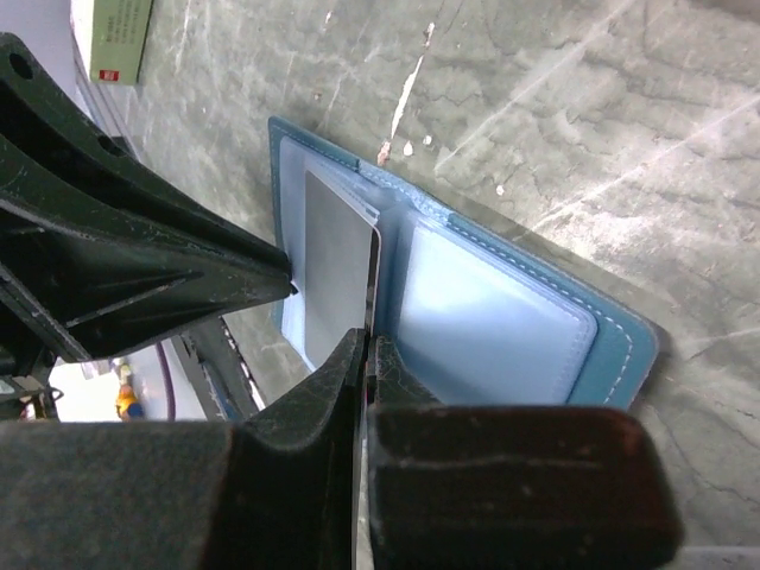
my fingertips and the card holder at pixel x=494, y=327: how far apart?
The card holder at pixel x=494, y=327 lies roughly 1.7 inches from the fingertips.
